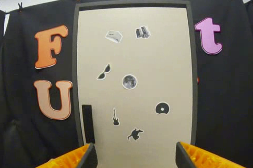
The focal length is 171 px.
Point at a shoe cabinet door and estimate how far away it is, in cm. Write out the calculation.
Location: (136, 99)
Edges: (78, 99), (196, 97)
Size in pixels = √((196 - 78)² + (99 - 97)²) = 118 px
True size ≈ 35.0 cm
Distance from the camera = focal length × true size / size in pixels = 171 × 35.0 / 118 = 50.7 cm
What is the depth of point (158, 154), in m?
0.477
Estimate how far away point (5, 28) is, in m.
1.034
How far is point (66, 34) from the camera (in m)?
1.034
